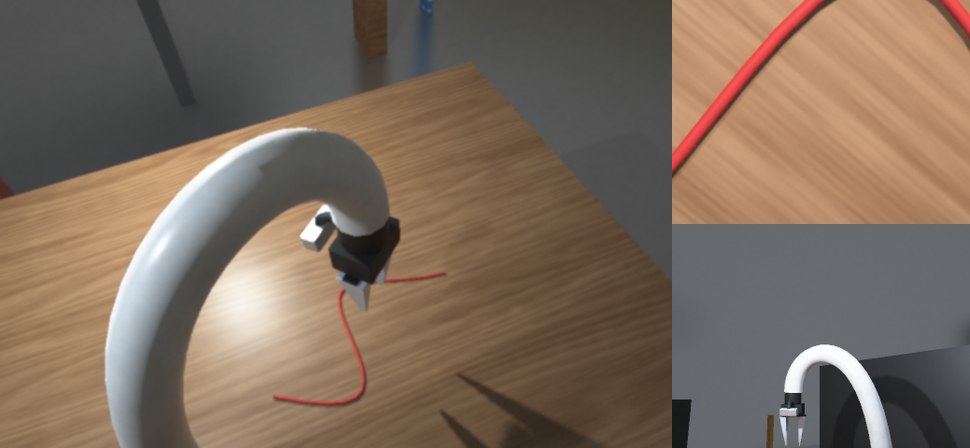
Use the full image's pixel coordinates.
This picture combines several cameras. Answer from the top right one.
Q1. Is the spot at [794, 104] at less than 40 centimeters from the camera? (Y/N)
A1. Y

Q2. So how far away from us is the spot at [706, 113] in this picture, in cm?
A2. 22.7 centimeters

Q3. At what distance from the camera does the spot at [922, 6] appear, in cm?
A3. 23.1 centimeters

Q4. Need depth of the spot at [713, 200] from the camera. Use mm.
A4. 237 millimeters

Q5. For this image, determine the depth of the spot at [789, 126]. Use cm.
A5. 23.5 centimeters

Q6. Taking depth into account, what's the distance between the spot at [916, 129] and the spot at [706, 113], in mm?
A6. 81 millimeters

